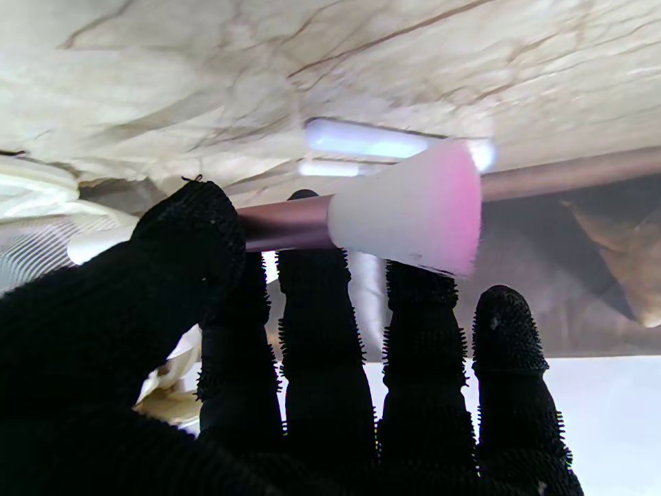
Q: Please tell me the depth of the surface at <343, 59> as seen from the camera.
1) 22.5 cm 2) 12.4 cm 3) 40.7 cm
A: 2
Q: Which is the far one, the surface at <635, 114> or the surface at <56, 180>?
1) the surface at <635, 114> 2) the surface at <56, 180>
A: 1
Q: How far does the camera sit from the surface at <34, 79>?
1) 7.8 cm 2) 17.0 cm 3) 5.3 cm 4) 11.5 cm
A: 4
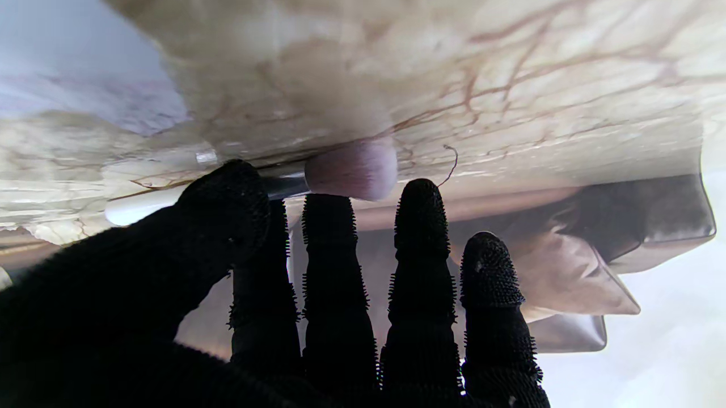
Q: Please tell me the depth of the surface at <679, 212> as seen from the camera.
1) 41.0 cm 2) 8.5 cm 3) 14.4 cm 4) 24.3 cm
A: 1
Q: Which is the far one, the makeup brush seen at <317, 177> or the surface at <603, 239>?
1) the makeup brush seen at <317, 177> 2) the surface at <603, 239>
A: 2
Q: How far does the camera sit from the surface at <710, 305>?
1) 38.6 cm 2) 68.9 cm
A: 1
